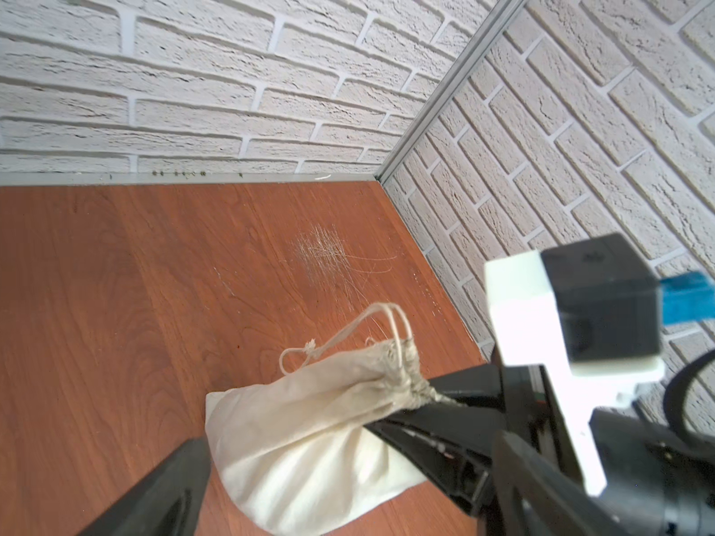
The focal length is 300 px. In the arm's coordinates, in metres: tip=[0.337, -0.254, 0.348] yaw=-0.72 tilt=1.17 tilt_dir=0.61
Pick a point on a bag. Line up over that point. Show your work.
Bag: pixel (307, 470)
Going straight down, the gripper lands at: (203, 496)
Gap right in the image ≈ 0.032 m
Gap up in the image ≈ 0.005 m
Image right, in the arm's axes = (cos(yaw), sin(yaw)) = (cos(-0.72), sin(-0.72)) = (0.752, -0.659)
Image up, in the arm's axes = (-sin(yaw), cos(yaw)) = (0.659, 0.752)
Move = gap right × image right + gap up × image up = 0.032 × (0.752, -0.659) + 0.005 × (0.659, 0.752) = (0.027, -0.017) m
Target = tip + move = (0.337, -0.254) + (0.027, -0.017) = (0.364, -0.271) m
Distance to move = √(0.027² + (-0.017)²) = 0.032 m
Already lined up (within 0.02 m)? 0.032 ≥ 0.02, so no
